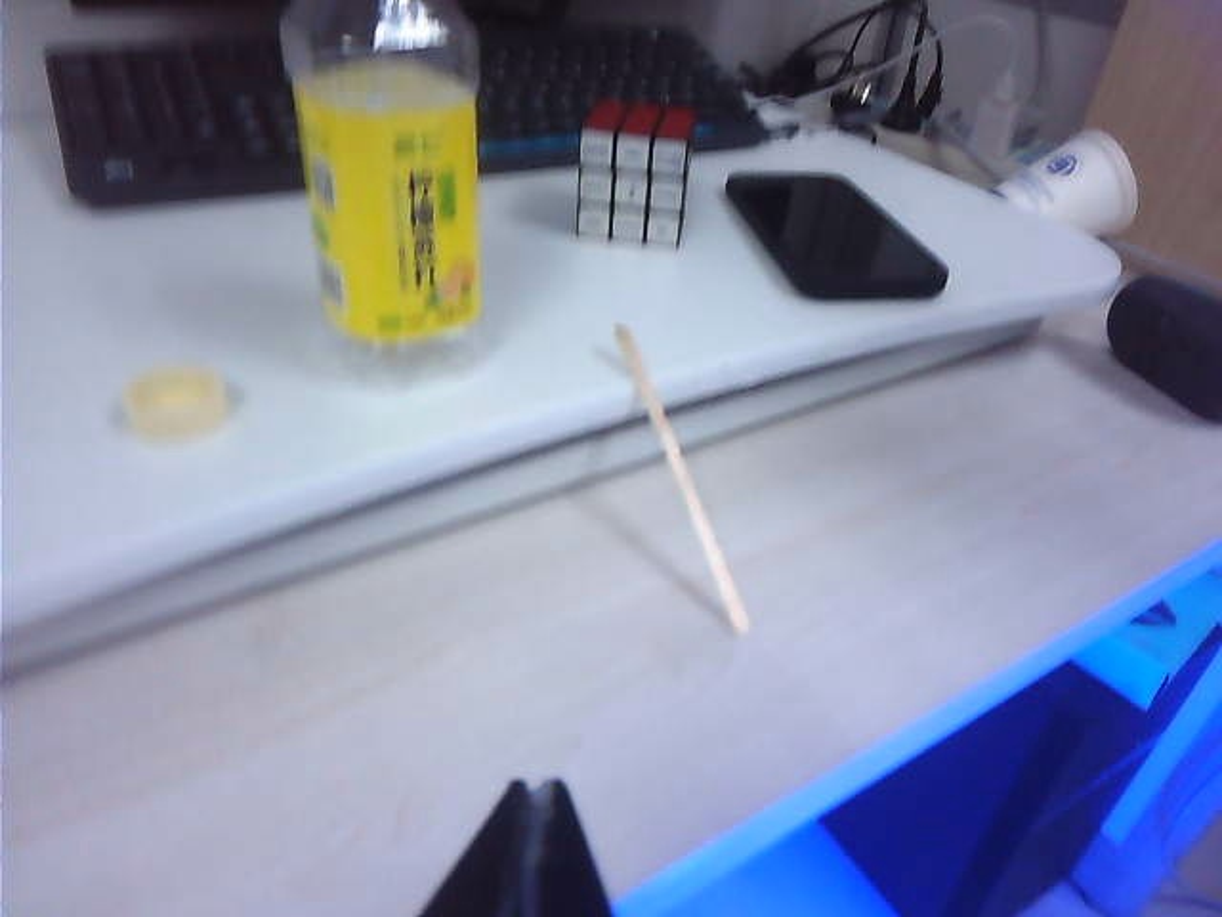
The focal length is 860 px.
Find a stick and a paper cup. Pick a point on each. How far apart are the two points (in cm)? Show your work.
Stick: pixel (732, 600), depth: about 33.8 cm
Paper cup: pixel (1083, 186), depth: about 58.0 cm
Difference in the image plane: about 35.4 cm
Depth difference = 58.0 - 33.8 = 24.2 cm
Total distance = sqrt(difference in the image plane^2 + depth difference^2) = sqrt(35.4^2 + 24.2^2) = 42.9 cm
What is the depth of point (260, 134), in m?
0.495
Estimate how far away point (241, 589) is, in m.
0.318
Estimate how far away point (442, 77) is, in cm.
28.4
